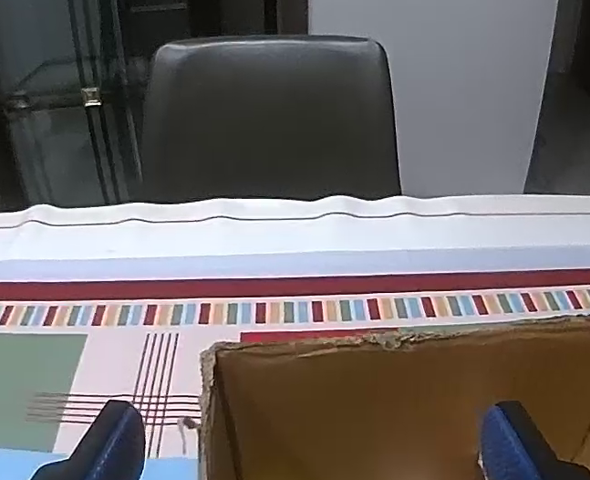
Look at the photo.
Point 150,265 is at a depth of 54.5 cm.
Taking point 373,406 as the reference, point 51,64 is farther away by 111.8 cm.
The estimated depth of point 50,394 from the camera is 41.0 cm.
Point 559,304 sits 48.5 cm from the camera.
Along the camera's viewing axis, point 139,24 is 133.3 cm out.
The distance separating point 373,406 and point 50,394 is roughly 27.5 cm.
